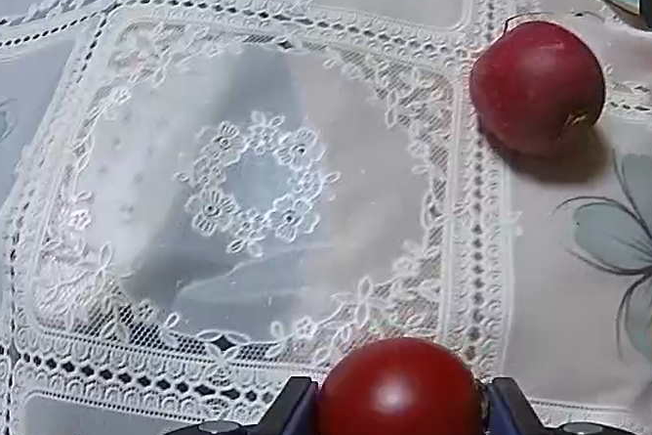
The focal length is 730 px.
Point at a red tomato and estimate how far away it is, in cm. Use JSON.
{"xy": [401, 412], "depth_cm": 13.4}
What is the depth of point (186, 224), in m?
0.200
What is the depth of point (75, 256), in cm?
19.0
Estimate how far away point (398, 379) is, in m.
0.137
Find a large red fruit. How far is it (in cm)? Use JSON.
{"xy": [535, 87], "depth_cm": 20.7}
